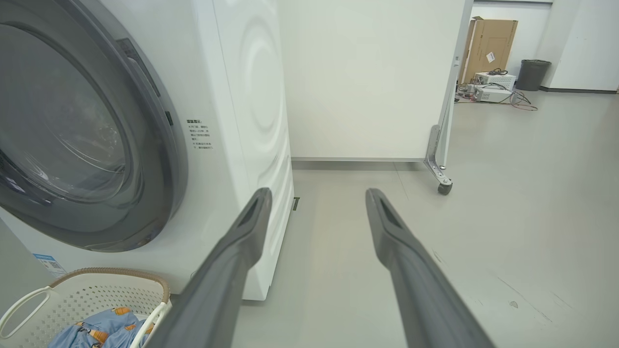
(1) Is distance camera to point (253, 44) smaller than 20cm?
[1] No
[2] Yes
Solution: [1]
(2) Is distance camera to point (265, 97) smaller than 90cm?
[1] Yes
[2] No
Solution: [1]
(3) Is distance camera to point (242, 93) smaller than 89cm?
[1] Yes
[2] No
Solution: [1]
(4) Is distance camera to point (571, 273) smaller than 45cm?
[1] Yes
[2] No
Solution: [2]
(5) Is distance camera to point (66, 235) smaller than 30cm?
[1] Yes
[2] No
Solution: [2]
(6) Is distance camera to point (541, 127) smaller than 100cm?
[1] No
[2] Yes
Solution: [1]
